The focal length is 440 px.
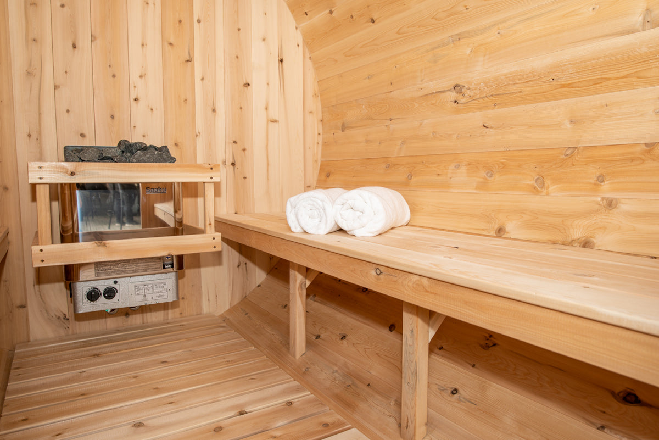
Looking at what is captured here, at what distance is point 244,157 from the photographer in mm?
2570

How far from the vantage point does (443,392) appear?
1453 mm

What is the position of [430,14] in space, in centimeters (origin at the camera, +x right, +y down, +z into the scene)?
(41, -84, 182)

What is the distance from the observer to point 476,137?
168 cm

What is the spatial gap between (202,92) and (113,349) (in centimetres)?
138

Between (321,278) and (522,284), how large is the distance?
156 centimetres

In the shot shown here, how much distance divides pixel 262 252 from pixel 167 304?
0.62 metres

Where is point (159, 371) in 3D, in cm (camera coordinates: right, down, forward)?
(-69, 62, 181)

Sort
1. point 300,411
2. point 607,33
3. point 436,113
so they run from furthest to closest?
1. point 436,113
2. point 300,411
3. point 607,33

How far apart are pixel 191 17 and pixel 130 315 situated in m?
1.62

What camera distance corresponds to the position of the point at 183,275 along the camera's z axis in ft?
8.16

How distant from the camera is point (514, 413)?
1265 millimetres

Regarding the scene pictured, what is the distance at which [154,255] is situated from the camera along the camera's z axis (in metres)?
1.90

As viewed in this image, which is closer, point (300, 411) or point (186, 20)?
point (300, 411)

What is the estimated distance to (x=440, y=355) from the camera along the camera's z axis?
1.56 metres

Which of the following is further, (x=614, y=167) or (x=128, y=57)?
(x=128, y=57)

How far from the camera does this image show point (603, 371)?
1212 mm

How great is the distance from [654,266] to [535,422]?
20.2 inches

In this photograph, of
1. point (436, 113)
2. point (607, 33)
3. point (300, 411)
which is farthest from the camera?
point (436, 113)

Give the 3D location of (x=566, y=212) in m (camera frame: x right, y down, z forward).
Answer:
(0.76, -0.02, 1.42)

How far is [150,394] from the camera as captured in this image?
162 centimetres

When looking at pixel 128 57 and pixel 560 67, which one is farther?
pixel 128 57

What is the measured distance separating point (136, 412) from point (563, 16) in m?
1.89
